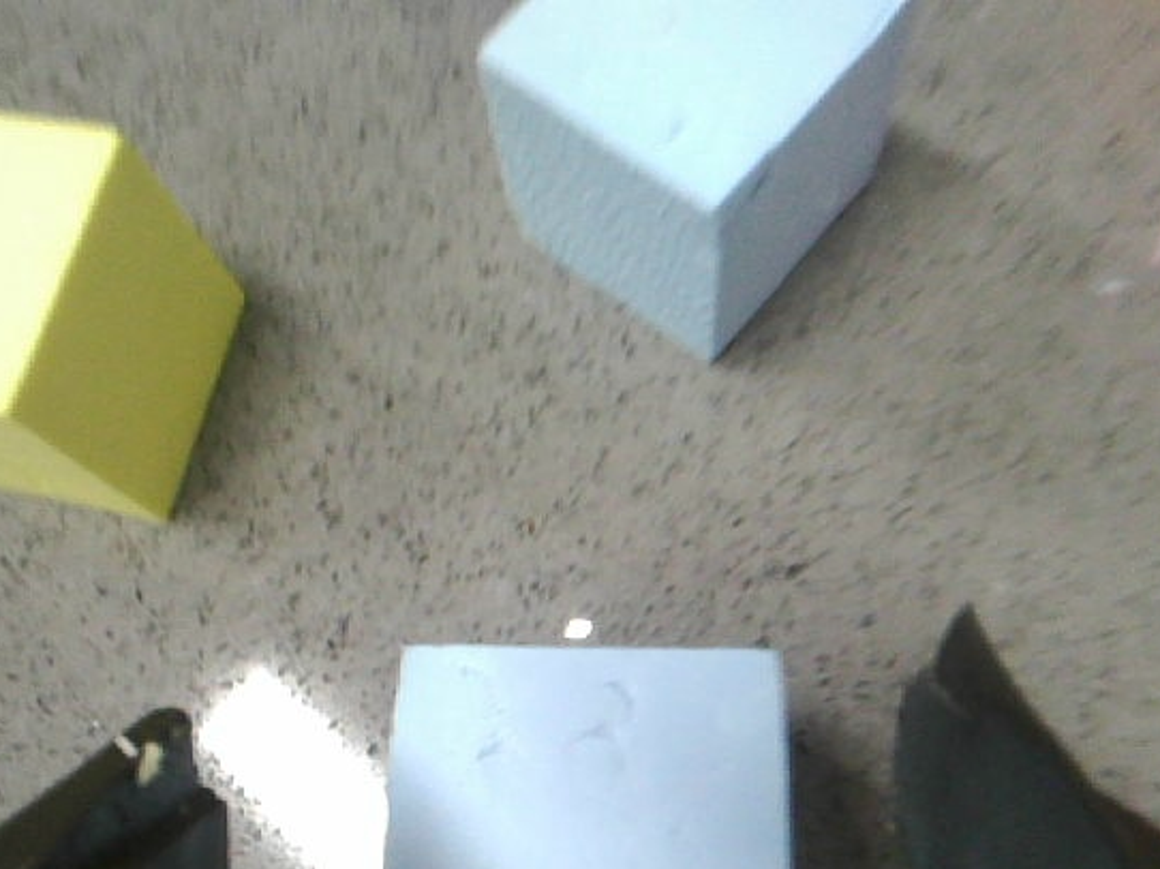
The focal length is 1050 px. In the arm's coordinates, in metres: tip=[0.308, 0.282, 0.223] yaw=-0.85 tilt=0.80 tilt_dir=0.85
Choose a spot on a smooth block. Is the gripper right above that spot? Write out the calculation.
Smooth block: pixel (589, 837)
Going straight down, the gripper lands at: (590, 823)
Gap right in the picture ~ 0.000 m
Gap up in the picture ~ -0.001 m
Picture right, in the arm's axes = (cos(yaw), sin(yaw)) = (cos(-0.85), sin(-0.85)) = (0.660, -0.751)
Picture up, in the arm's axes = (-sin(yaw), cos(yaw)) = (0.751, 0.660)
Move = gap right * picture right + gap up * picture up = 0.000 * (0.660, -0.751) + (-0.001) * (0.751, 0.660) = (-0.001, -0.001) m
Goal = tip + move = (0.308, 0.282) + (-0.001, -0.001) = (0.307, 0.281) m
Distance to move = sqrt((-0.001)**2 + (-0.001)**2) = 0.001 m
Lined up (within 0.02 m)? 0.001 < 0.02, so yes
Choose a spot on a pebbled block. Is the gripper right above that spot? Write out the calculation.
Pebbled block: pixel (696, 140)
Going straight down, the gripper lands at: (590, 823)
Gap right in the picture ~ 0.024 m
Gap up in the picture ~ 0.115 m
Picture right, in the arm's axes = (cos(yaw), sin(yaw)) = (cos(-0.85), sin(-0.85)) = (0.660, -0.751)
Picture up, in the arm's axes = (-sin(yaw), cos(yaw)) = (0.751, 0.660)
Move = gap right * picture right + gap up * picture up = 0.024 * (0.660, -0.751) + 0.115 * (0.751, 0.660) = (0.102, 0.058) m
Goal = tip + move = (0.308, 0.282) + (0.102, 0.058) = (0.410, 0.340) m
Distance to move = sqrt(0.102**2 + 0.058**2) = 0.117 m
Lined up (within 0.02 m)? 0.117 >= 0.02, so no
